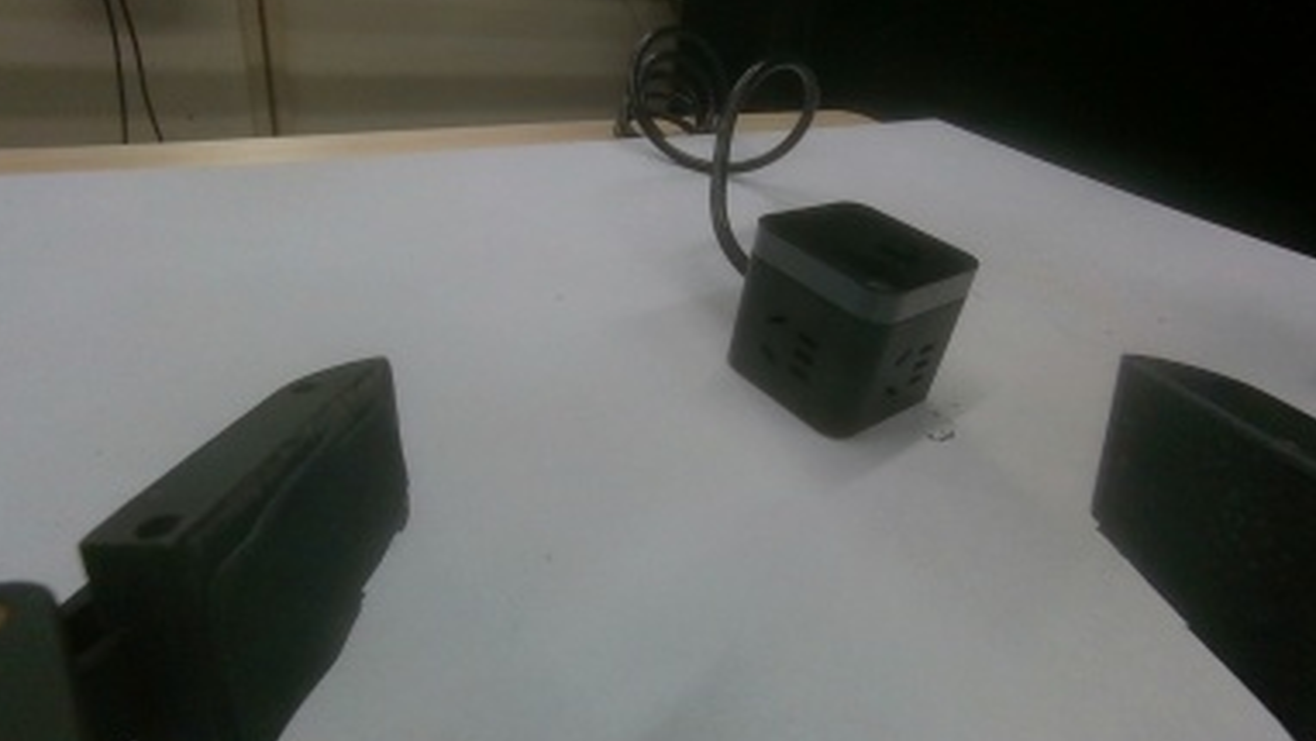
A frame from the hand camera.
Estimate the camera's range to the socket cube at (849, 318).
22.8 cm.
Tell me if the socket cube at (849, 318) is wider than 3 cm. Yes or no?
Yes.
